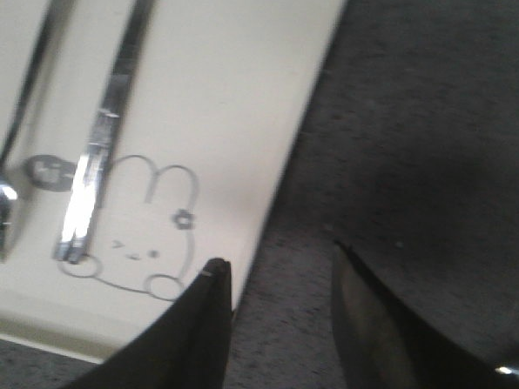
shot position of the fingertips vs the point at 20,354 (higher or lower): higher
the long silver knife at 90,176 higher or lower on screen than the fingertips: higher
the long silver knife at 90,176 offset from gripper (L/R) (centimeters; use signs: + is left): +10.0
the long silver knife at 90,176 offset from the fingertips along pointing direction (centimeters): 10.8
